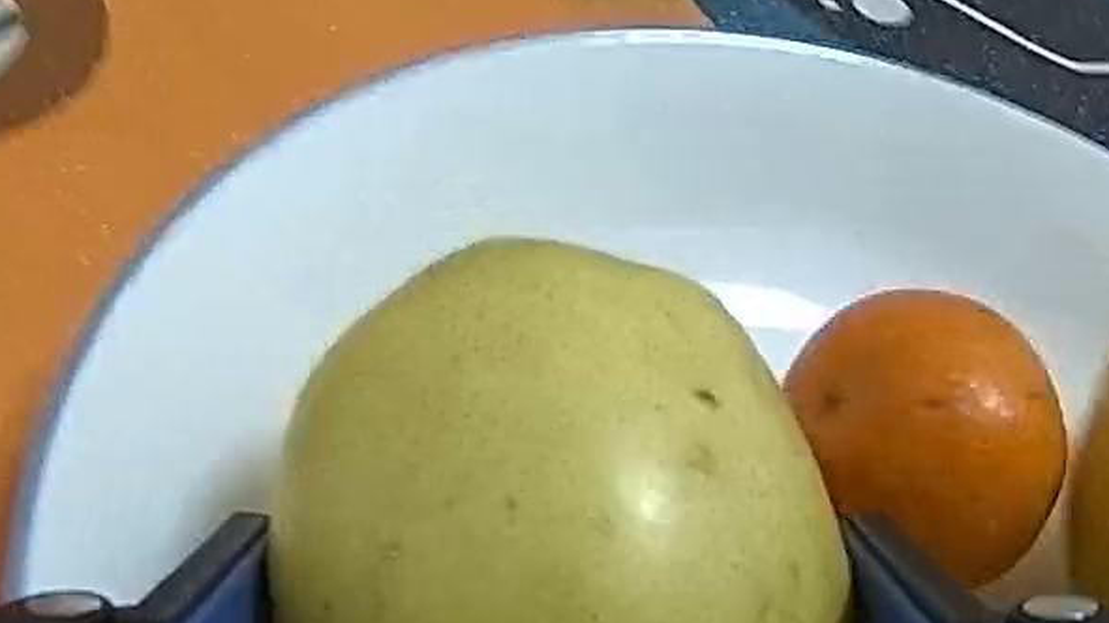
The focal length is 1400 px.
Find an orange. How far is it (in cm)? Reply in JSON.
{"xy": [929, 434], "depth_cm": 17.8}
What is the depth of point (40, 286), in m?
0.215
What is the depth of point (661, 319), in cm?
13.4
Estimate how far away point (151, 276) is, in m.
0.167
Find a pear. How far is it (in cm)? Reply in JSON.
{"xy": [560, 571], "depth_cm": 11.6}
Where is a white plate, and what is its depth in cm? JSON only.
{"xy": [580, 124], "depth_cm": 21.7}
